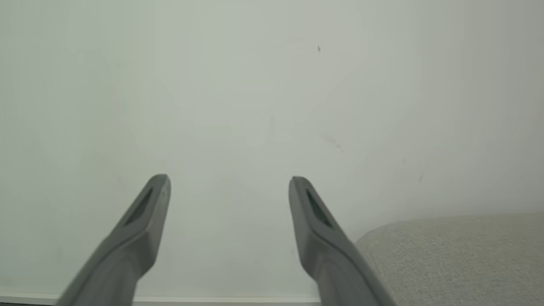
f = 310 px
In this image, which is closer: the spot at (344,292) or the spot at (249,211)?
The spot at (344,292).
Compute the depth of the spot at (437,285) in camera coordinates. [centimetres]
34.7 cm.
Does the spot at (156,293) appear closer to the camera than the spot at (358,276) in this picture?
No.
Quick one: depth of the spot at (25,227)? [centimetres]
63.9 cm.
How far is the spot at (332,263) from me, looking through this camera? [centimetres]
7.5 cm.
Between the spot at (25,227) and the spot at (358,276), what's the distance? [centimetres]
85.0 cm.
